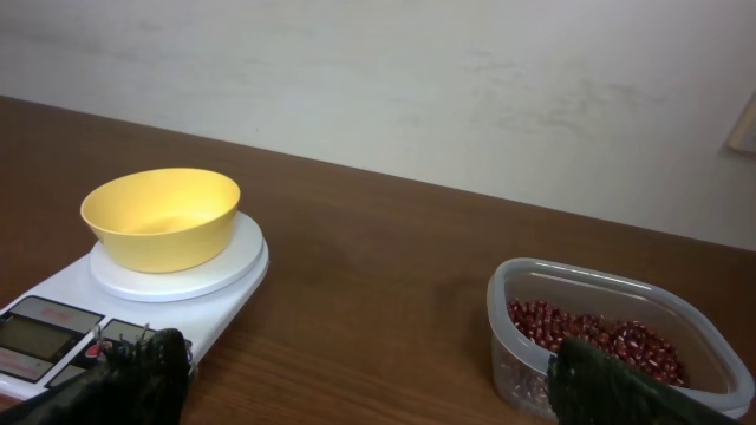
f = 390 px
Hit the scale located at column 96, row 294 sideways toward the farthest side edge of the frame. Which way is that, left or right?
Right.

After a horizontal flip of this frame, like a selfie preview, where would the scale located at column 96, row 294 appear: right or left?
Right.

